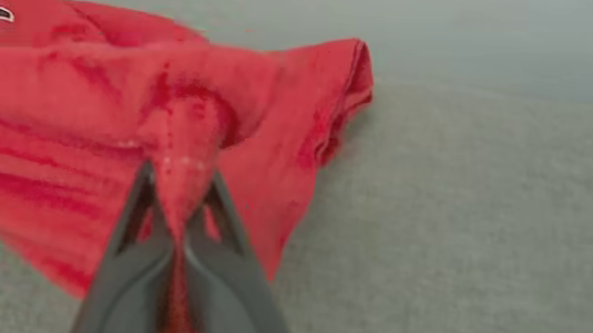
Give me the depth of the point at (447, 314). (Unit: inches)
=> 8.0
How far from the camera would you say the point at (323, 211) is (inches)?
=> 9.0
distance camera the point at (329, 183)
(Unit: inches)
=> 9.4
